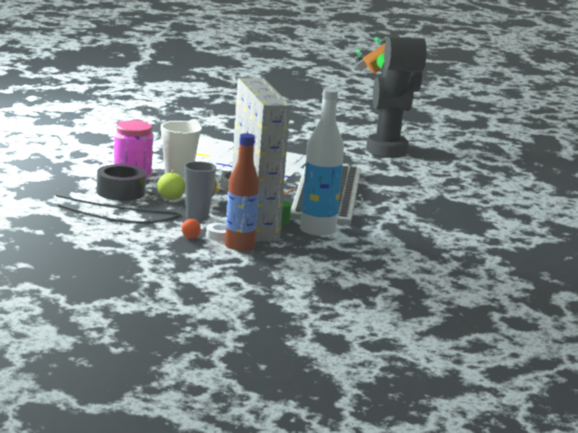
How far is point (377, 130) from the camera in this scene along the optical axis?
3356 mm

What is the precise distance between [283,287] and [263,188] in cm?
25.4

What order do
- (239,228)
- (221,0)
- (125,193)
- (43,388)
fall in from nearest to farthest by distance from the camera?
(43,388)
(239,228)
(125,193)
(221,0)

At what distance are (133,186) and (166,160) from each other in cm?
18.7

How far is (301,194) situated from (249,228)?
0.33 metres

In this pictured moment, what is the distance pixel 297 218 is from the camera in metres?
2.89

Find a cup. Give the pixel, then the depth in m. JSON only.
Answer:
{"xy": [199, 188], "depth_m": 2.805}

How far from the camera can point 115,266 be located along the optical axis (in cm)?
258.0

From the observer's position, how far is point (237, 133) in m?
2.84

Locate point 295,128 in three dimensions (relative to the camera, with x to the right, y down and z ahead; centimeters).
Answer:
(1.7, -22.7, 351.5)

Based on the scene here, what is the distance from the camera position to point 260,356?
7.452 ft

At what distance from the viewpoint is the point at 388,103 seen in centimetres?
330.4

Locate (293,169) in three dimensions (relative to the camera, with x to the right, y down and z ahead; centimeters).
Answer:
(1.0, -11.2, 320.4)

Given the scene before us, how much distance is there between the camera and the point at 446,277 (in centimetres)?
265.7

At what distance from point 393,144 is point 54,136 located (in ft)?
2.70

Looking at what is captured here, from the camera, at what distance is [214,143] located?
3340mm

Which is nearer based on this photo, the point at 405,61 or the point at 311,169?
the point at 311,169

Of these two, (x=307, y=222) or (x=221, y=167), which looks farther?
(x=221, y=167)
